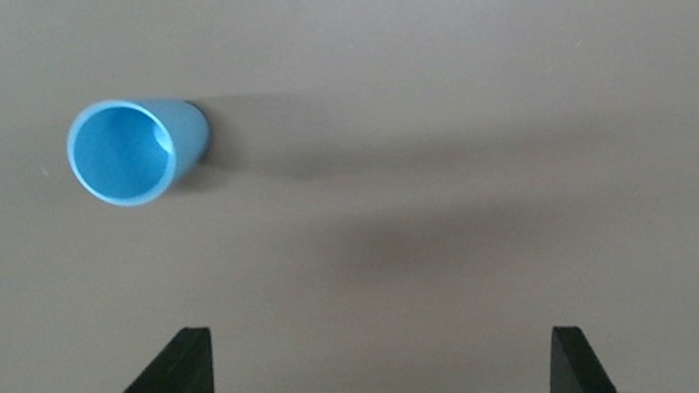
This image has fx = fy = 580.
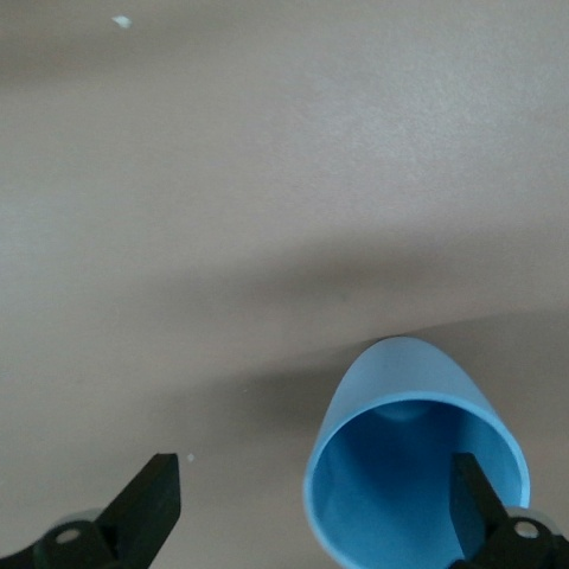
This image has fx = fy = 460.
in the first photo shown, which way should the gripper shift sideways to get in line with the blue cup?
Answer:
left
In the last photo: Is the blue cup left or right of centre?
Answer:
right
